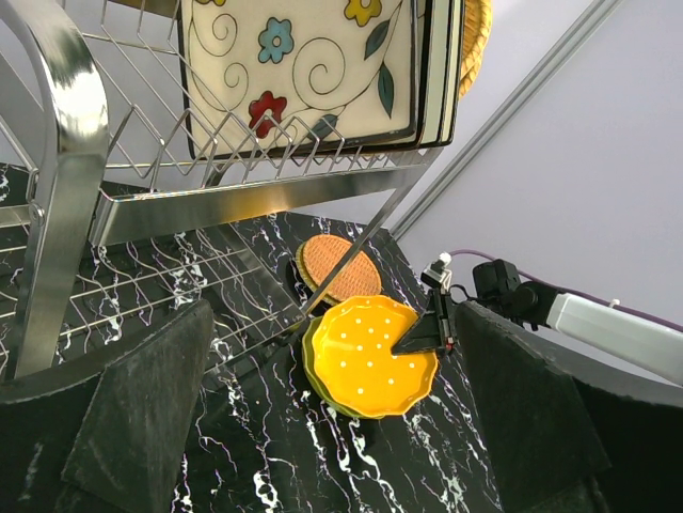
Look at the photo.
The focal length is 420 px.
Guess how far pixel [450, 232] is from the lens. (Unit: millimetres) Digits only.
1027

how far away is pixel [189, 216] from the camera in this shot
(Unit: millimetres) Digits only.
216

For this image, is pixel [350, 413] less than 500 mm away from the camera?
no

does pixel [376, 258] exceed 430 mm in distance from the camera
yes

